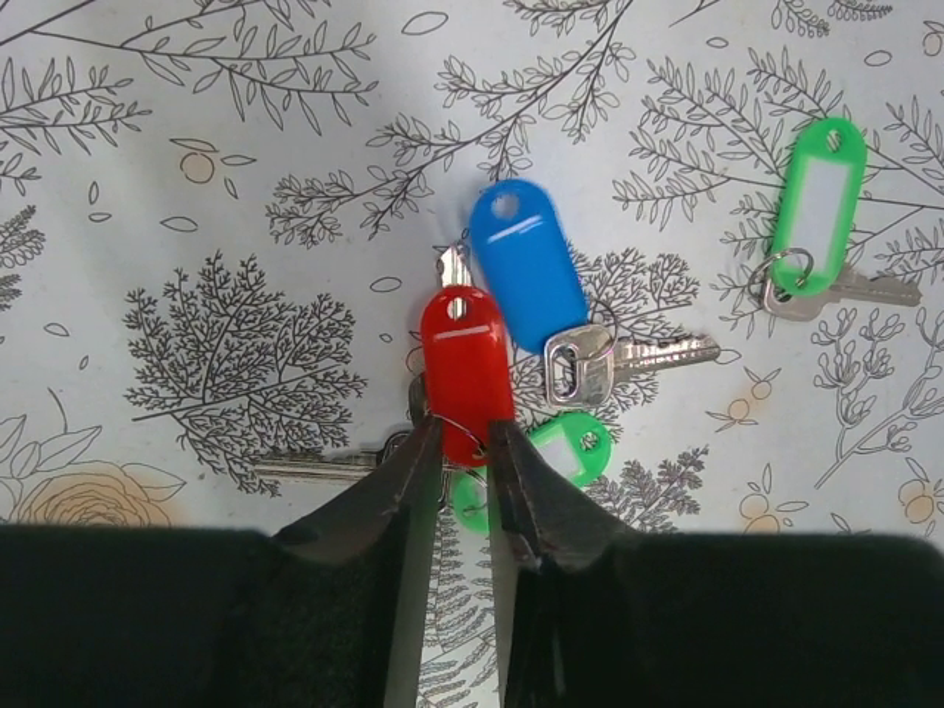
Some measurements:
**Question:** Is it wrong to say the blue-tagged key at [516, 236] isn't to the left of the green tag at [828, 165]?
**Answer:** yes

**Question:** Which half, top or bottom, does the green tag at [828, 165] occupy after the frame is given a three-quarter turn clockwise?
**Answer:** top

